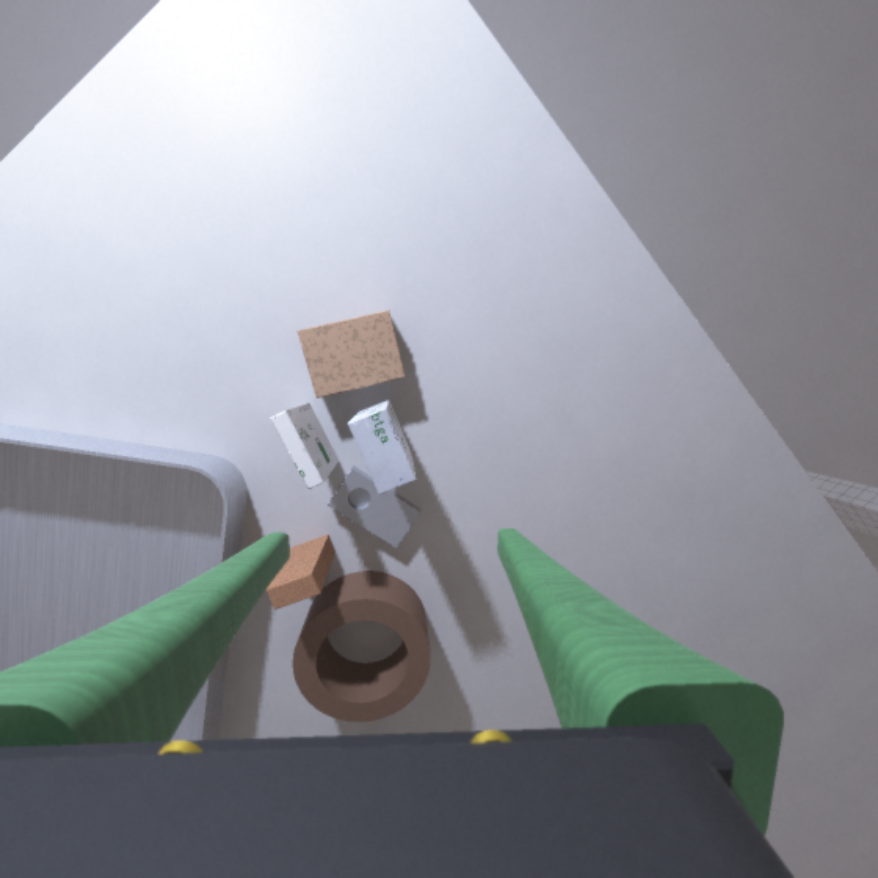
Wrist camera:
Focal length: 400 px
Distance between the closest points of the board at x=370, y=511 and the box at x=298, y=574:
2.6 centimetres
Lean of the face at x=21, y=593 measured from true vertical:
90 deg
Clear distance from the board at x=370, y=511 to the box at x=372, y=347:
6.5 centimetres
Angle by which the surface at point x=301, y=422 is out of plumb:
0 deg
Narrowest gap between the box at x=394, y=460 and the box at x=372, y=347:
1.6 centimetres
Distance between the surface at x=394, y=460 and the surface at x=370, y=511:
9.9 centimetres
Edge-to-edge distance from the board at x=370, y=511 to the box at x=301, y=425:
1.3 centimetres
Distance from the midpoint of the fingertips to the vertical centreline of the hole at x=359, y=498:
6.4 centimetres
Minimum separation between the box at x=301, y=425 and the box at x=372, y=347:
1.1 centimetres
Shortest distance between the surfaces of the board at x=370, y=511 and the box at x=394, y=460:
1.4 centimetres
